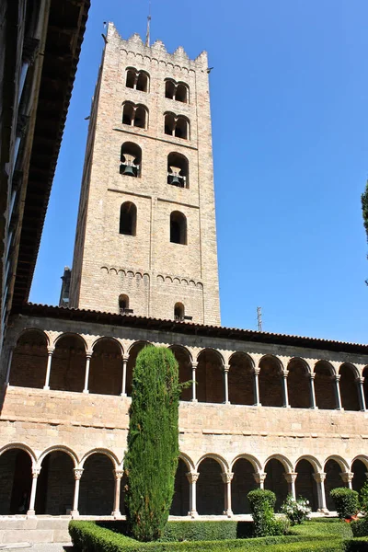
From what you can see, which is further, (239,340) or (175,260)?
(175,260)

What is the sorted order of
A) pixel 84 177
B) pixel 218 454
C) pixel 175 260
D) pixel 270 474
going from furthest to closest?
1. pixel 84 177
2. pixel 175 260
3. pixel 270 474
4. pixel 218 454

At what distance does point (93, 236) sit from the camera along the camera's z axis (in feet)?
80.3

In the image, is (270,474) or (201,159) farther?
(201,159)

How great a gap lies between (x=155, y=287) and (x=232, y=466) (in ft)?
30.3

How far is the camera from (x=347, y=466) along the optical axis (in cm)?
2000

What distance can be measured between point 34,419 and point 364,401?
14.5 m

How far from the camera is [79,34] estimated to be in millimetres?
6824

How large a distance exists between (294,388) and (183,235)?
10.0m

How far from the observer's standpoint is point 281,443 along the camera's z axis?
19234 millimetres

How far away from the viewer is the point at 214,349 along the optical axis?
19953 mm

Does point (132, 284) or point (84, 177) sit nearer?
point (132, 284)

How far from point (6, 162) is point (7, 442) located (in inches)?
521

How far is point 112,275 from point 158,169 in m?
7.52

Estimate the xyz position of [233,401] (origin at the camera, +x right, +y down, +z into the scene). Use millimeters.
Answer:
(2198, 5607, 21859)

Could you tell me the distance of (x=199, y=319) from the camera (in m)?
24.6

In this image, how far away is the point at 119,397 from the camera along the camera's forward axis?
1781 centimetres

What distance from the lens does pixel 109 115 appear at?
1115 inches

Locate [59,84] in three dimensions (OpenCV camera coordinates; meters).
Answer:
(-1.91, -2.94, 7.51)

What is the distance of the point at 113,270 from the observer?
947 inches

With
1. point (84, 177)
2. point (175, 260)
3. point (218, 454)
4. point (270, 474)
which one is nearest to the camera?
point (218, 454)

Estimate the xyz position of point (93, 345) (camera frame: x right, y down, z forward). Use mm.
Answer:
(-3399, 2605, 18359)

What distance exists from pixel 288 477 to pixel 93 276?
12.4 metres
